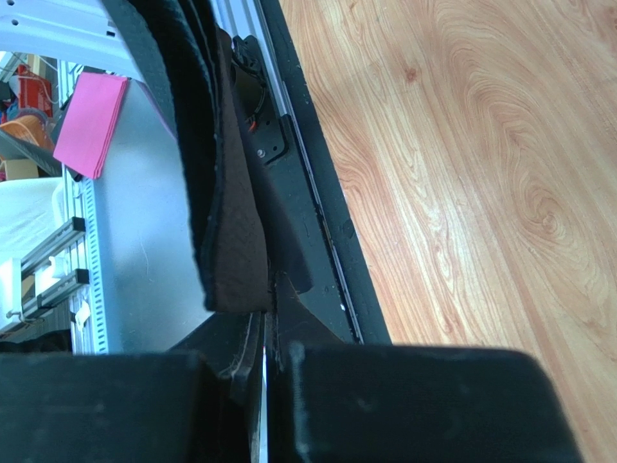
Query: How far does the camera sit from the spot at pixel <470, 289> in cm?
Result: 39.0 centimetres
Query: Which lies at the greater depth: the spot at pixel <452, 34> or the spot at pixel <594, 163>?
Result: The spot at pixel <452, 34>
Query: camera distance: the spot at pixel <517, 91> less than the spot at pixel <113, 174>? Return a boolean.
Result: True
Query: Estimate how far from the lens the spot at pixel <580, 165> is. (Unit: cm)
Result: 35.7 centimetres
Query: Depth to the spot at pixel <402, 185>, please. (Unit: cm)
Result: 43.9 centimetres
